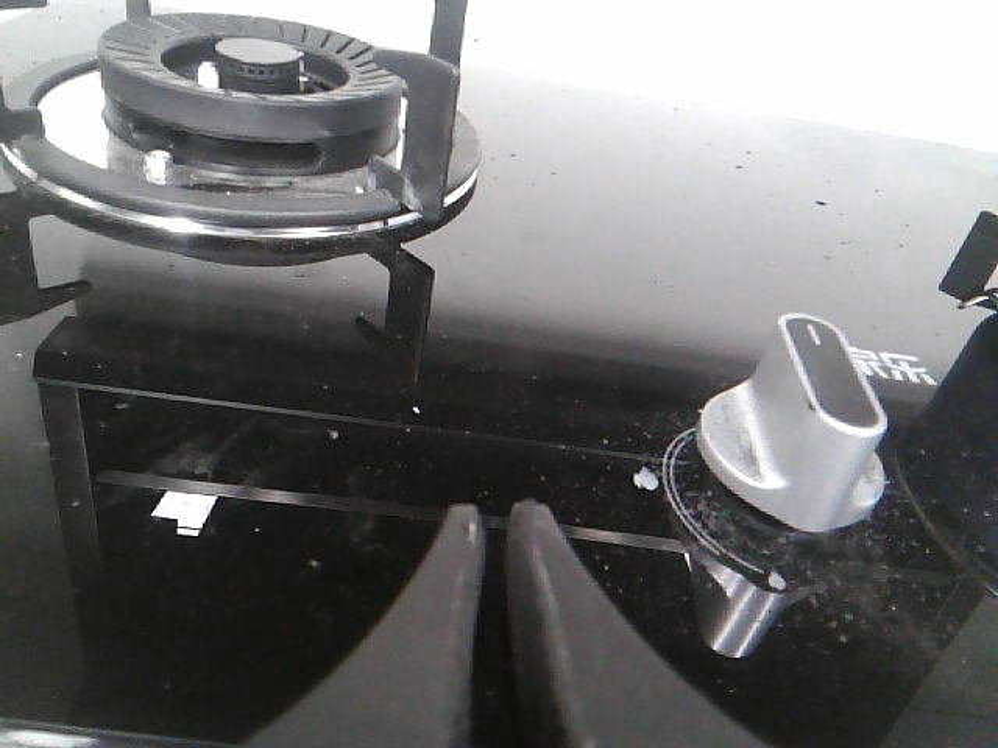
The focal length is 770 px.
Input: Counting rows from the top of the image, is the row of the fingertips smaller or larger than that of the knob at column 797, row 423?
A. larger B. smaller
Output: A
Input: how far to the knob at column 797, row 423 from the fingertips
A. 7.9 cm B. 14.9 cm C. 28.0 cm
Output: A
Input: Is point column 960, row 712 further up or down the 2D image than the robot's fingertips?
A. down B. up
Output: A
